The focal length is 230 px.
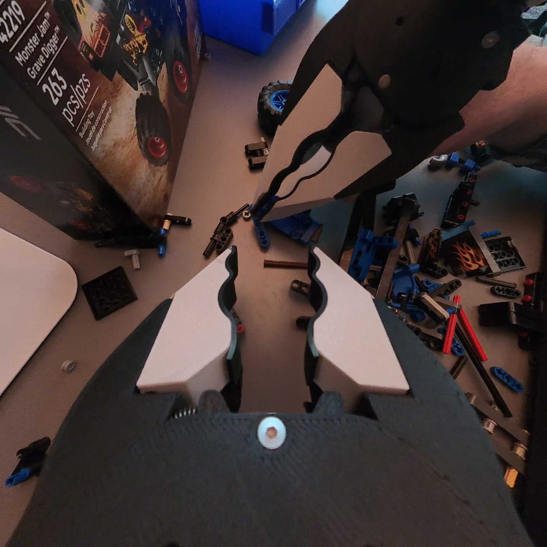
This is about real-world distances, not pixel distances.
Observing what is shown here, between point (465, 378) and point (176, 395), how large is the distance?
0.707 ft

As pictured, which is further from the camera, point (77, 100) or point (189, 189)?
point (189, 189)

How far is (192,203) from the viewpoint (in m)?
0.21

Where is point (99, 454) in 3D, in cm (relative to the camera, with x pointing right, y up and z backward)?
(-3.7, -3.9, -4.9)

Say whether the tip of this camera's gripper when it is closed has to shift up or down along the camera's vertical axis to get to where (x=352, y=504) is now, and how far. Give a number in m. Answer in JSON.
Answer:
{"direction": "down", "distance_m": 0.056}

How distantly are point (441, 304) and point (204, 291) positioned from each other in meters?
0.19

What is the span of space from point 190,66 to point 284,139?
0.551 feet

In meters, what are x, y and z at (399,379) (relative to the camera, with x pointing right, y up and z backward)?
(0.035, -0.029, -0.063)

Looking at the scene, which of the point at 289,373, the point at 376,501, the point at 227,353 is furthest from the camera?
the point at 289,373

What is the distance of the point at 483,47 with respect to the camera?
0.338ft

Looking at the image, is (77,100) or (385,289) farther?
(385,289)

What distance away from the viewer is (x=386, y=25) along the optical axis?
0.369 feet

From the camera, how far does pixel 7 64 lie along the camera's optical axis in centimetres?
7.8

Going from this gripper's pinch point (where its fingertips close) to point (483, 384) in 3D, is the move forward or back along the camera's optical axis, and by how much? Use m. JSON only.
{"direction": "forward", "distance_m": 0.025}

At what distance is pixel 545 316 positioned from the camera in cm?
18.4

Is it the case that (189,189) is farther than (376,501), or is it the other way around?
(189,189)

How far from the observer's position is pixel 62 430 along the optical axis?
0.175ft

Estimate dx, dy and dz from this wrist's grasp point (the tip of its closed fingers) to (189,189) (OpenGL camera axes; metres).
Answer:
(-0.080, 0.064, -0.065)

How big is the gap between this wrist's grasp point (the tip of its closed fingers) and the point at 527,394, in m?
0.22

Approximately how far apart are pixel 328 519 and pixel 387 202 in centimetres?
24.0

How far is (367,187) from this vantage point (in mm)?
144

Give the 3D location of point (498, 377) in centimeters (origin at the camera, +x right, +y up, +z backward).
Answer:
(17.3, -7.9, -17.6)

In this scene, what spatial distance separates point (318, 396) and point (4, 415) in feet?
0.70

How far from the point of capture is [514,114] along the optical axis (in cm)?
15.5

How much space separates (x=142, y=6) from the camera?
0.15m

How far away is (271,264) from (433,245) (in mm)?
138

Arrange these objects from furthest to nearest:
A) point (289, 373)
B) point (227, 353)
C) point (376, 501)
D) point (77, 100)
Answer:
1. point (289, 373)
2. point (77, 100)
3. point (227, 353)
4. point (376, 501)
